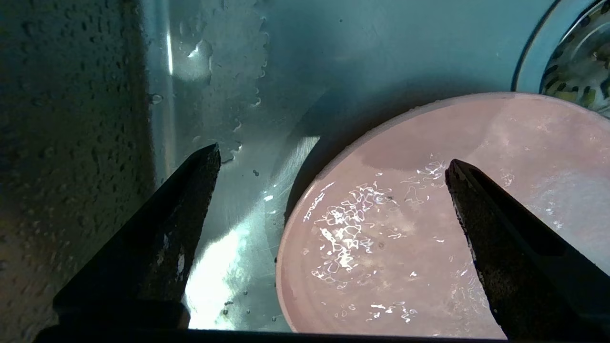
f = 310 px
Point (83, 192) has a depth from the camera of eleven centimetres.
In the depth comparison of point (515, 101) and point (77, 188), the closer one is point (77, 188).
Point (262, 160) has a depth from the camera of sixteen centimetres.
